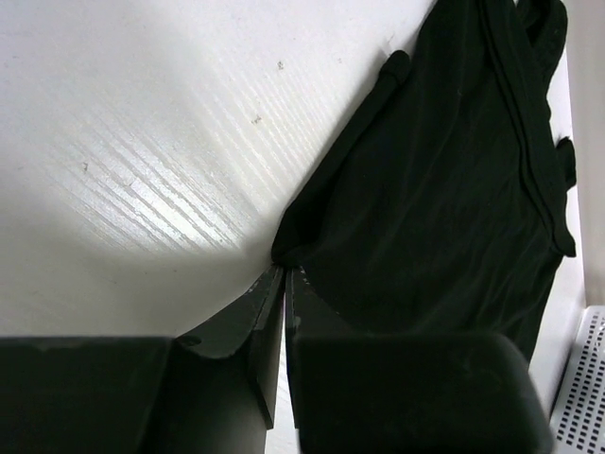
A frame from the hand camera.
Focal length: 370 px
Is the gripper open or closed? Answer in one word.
Closed
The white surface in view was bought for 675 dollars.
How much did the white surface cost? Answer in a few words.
675 dollars
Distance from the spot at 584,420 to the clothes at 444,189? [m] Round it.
Roughly 0.60m.
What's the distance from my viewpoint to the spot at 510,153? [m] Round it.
Roughly 0.30m.
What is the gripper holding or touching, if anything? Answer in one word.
Fabric
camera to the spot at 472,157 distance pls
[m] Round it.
Roughly 0.26m.
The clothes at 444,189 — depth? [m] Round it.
Roughly 0.24m.
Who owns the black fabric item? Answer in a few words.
Can't tell from the photo
